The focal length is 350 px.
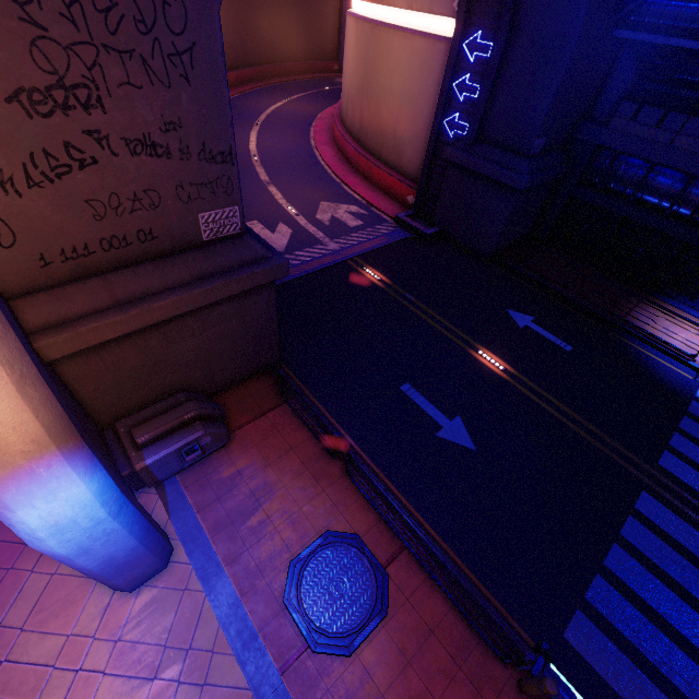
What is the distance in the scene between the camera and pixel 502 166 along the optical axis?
50.4 ft

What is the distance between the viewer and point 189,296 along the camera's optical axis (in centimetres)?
752

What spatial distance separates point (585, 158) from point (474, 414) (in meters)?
14.1

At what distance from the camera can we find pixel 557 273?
1731 cm

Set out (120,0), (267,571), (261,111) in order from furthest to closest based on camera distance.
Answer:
(261,111) → (267,571) → (120,0)

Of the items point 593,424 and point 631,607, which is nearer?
point 631,607

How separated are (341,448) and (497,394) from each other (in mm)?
5756

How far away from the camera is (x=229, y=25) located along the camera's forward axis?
118 ft

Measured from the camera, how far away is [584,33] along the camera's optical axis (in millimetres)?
12289

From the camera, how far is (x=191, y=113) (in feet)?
20.2

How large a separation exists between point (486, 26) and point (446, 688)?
2100 cm

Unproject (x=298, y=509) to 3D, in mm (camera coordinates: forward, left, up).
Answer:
(8398, 1220, -3845)

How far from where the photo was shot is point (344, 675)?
646 cm

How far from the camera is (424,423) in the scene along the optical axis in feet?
35.1

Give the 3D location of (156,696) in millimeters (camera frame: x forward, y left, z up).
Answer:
(6039, 3331, -5992)

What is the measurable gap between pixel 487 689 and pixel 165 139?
11604 mm

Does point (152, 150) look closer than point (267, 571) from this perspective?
Yes

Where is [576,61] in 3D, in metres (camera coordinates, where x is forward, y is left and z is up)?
(13.00, -8.43, 10.70)

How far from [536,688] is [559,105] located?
1845cm

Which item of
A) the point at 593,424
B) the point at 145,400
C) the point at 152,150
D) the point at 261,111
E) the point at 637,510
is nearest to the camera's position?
the point at 152,150

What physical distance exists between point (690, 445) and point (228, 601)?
14045 mm

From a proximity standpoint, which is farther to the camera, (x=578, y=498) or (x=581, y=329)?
(x=581, y=329)

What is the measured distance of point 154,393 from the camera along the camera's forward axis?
29.1 feet
